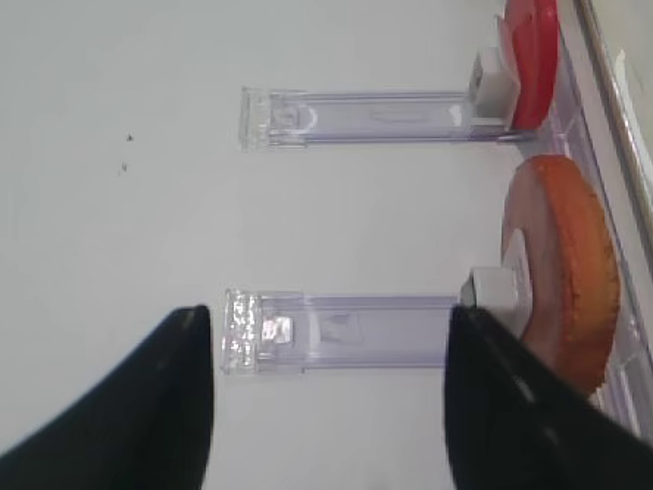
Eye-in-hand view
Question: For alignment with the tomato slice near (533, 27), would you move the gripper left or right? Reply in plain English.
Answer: To center on the tomato slice near (533, 27), the arm must translate right.

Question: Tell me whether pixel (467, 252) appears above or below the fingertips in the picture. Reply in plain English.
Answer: Pixel (467, 252) appears above the fingertips in the picture.

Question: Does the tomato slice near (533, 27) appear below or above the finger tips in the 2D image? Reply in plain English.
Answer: The tomato slice near (533, 27) appears above the finger tips in the 2D image.

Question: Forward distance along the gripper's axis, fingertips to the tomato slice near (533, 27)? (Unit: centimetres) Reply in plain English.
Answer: Along the tool axis, the tomato slice near (533, 27) sits beyond the tool tip by 24.0 cm.

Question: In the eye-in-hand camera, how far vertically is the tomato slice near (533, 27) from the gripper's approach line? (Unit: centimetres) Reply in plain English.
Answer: On the wrist cam picture, the tomato slice near (533, 27) is away from where the fingers aim, vertically, by 0.7 cm up.

